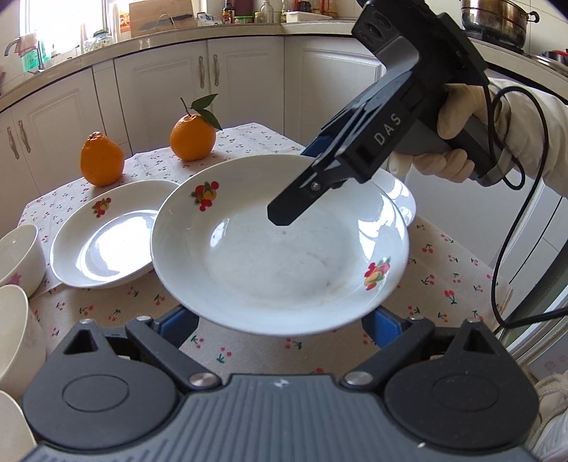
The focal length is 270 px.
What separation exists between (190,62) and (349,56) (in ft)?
2.03

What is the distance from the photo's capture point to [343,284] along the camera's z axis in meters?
0.16

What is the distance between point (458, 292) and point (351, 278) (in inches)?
5.78

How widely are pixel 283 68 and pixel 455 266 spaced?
1.21 m

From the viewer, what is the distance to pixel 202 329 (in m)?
0.20

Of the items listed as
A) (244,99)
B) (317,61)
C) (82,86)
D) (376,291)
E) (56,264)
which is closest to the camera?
(376,291)

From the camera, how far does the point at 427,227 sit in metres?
0.30

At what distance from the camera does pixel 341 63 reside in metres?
0.81

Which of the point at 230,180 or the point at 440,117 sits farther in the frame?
the point at 230,180

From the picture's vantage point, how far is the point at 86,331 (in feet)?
0.24

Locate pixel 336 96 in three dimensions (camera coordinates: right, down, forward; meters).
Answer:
(0.217, -0.559, 0.920)

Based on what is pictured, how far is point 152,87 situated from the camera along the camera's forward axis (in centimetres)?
82.9

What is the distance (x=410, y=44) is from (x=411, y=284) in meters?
0.21

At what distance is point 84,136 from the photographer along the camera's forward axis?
29.98 inches

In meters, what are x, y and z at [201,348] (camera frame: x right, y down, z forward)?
(-0.062, 0.084, 0.185)

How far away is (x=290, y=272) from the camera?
0.569 ft

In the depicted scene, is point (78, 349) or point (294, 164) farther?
point (294, 164)

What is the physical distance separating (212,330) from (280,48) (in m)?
1.26

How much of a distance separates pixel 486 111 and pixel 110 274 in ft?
1.24

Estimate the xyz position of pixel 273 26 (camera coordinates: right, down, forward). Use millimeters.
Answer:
(-37, -924, 880)

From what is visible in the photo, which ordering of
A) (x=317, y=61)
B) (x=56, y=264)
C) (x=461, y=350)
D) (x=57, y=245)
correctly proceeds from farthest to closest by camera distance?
(x=317, y=61) > (x=57, y=245) > (x=56, y=264) > (x=461, y=350)

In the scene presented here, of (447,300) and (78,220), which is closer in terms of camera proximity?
(447,300)

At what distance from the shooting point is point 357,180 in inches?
4.70
